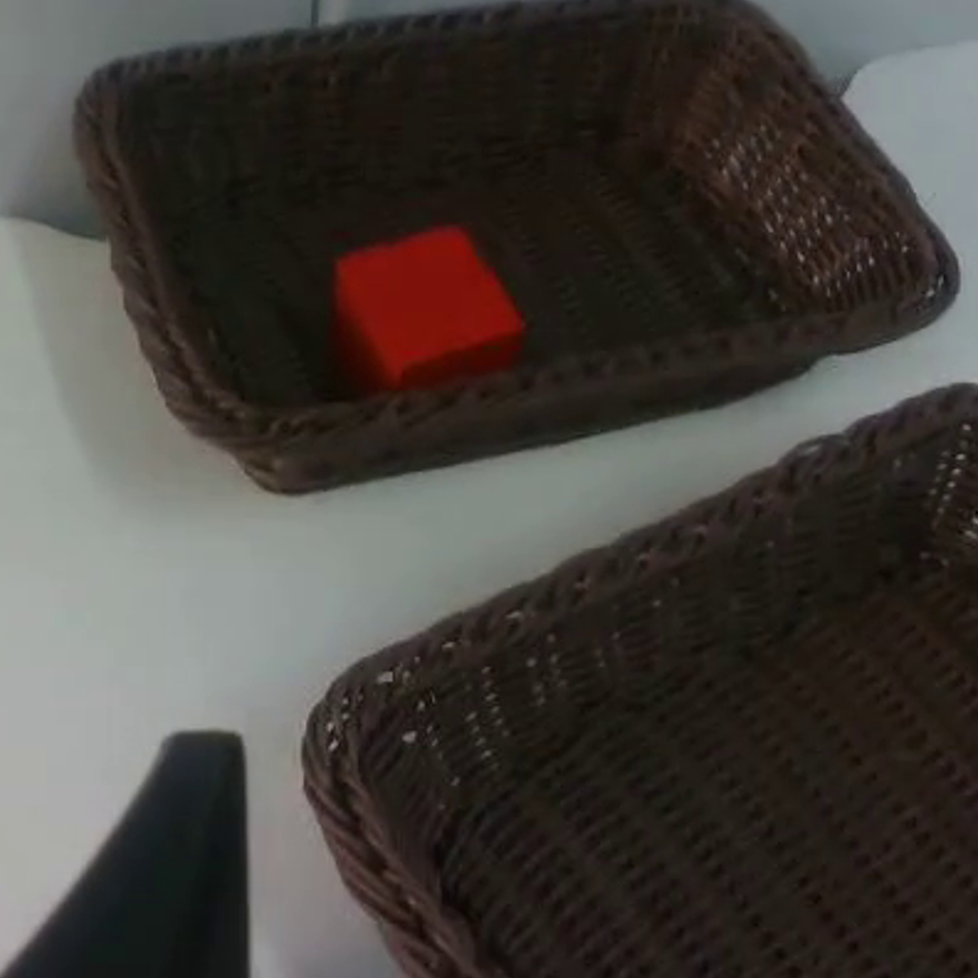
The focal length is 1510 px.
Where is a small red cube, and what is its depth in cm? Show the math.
Location: (423, 309)
Edges: (339, 327), (505, 291)
Span in the image = sqrt((505 - 339)^2 + (327 - 291)^2) = 170 px
Real span ≈ 5.8 cm
Depth = focal length * real span / span in the image = 1510 * 5.8 / 170 = 51.5 cm
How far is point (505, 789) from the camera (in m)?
0.46
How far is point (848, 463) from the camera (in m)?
0.49
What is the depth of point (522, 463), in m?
0.56
